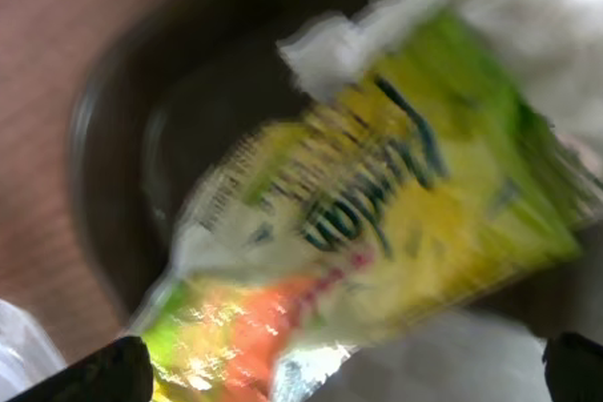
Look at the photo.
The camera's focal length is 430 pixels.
(1) Which way is the black tray at pixel (189,83), left or right of the gripper jaws?
Solution: left
(2) Which way is the snack wrapper at pixel (393,201) from the gripper, left or right?
Solution: right
(3) How far ahead of your fingertips is the black tray at pixel (189,83), counting only the way the gripper faces? I need it in cm.
Solution: 5.1 centimeters
(4) Please tell me the depth of the snack wrapper at pixel (393,201) as seen from the camera. I need it in cm.
Solution: 8.5 centimeters
(5) Which way in the onboard image, up or down, gets the tool pointing at the snack wrapper at pixel (393,201)?
Solution: up
